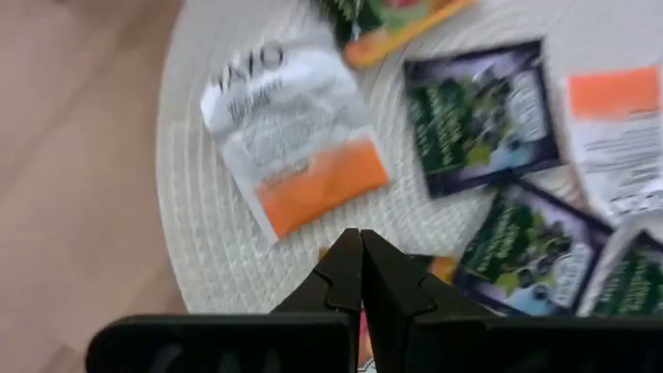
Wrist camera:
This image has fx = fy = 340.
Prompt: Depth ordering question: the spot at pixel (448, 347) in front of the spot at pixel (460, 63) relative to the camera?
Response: yep

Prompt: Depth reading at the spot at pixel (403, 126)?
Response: 161mm

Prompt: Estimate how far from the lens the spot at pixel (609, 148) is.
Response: 180mm

